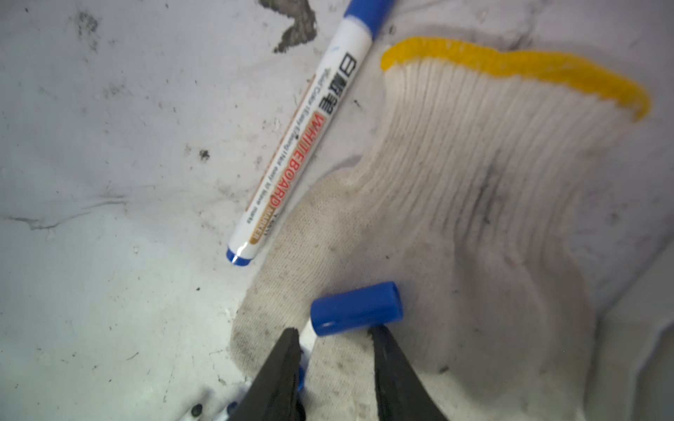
(1) Looking down the gripper's axis, how far ahead of the tips is the knitted glove seen at column 455, row 218? Round it.
Solution: 1 cm
(2) Calculate the tool-frame translation, excluding approach, that aligns the gripper with the knitted glove seen at column 455, row 218. Round it.
Solution: 4 cm to the right and 5 cm up
(3) The blue cap seen at column 357, row 307 right of the gripper? Reply YES or NO.
Solution: YES
